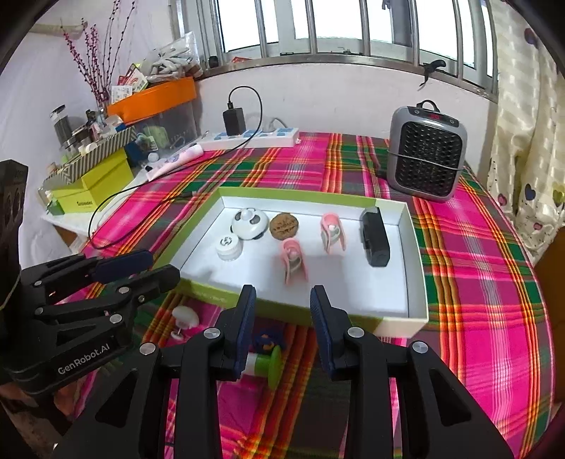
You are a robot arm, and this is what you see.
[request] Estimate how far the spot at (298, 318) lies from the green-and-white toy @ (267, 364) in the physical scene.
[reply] 45 millimeters
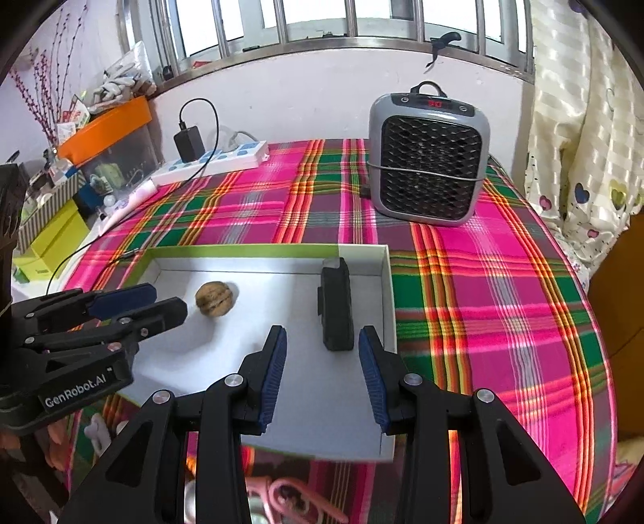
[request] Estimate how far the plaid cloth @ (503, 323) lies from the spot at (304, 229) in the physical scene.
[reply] 215 millimeters
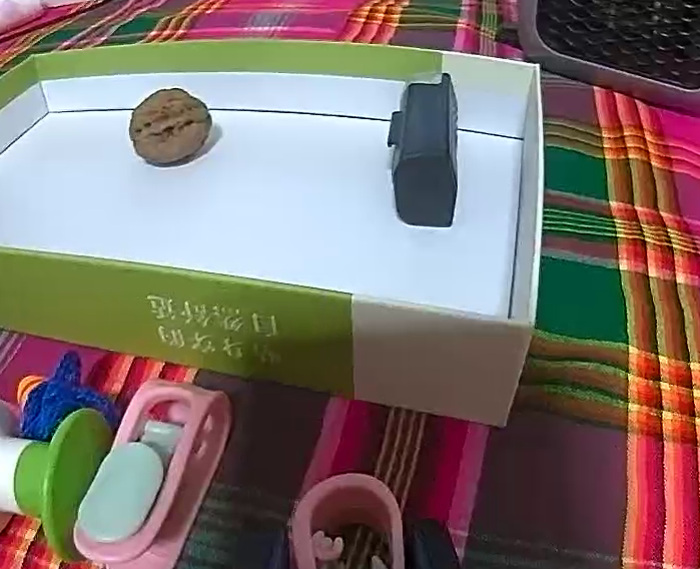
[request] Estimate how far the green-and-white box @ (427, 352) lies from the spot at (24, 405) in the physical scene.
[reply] 94 millimeters
